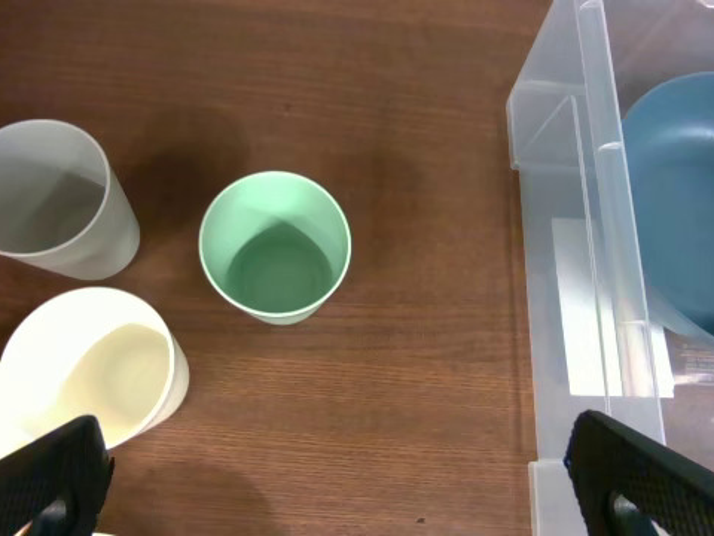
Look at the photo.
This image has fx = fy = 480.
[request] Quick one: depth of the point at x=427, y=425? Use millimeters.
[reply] ~306 millimeters
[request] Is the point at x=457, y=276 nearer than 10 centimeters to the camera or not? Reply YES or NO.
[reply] NO
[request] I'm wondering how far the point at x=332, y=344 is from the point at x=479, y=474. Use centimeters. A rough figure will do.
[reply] ~12 centimeters
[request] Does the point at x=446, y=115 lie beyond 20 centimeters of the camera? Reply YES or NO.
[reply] YES
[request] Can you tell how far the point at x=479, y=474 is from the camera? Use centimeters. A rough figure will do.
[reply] ~30 centimeters
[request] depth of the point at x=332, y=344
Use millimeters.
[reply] ~316 millimeters
